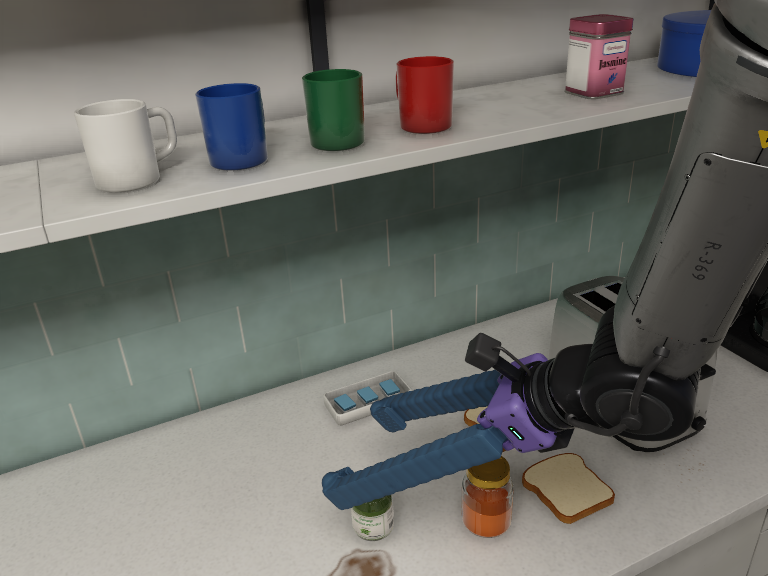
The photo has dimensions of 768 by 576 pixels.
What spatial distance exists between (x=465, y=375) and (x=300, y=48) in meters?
0.664

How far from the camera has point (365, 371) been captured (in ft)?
4.335

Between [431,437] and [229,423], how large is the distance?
364mm

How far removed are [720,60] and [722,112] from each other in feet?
0.090

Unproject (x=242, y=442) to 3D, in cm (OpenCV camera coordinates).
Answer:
(-24.5, 26.7, 115.7)

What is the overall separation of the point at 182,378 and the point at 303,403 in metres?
0.222

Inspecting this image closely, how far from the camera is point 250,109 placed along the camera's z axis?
2.686 feet

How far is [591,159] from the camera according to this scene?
1401mm

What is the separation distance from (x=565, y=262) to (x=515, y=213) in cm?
20.8

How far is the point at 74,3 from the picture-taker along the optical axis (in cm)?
88.5

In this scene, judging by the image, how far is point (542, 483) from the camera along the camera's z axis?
1024 millimetres

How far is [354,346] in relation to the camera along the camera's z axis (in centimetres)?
133.3

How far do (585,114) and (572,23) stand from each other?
0.573ft

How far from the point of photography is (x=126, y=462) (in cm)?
112.7

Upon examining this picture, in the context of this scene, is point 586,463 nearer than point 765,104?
No

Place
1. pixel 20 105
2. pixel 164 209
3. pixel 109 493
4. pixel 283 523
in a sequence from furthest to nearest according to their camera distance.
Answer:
pixel 109 493, pixel 283 523, pixel 20 105, pixel 164 209

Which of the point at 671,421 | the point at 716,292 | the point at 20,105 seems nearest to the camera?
the point at 716,292

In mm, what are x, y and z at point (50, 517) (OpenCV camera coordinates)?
(-513, 353, 1029)

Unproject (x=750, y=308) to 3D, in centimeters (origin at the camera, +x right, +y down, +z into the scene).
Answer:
(74.6, 4.2, 136.2)

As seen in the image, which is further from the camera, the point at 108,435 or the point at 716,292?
the point at 108,435

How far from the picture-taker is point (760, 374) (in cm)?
125.3

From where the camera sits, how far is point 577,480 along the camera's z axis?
1026mm

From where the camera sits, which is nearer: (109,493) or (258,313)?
(109,493)
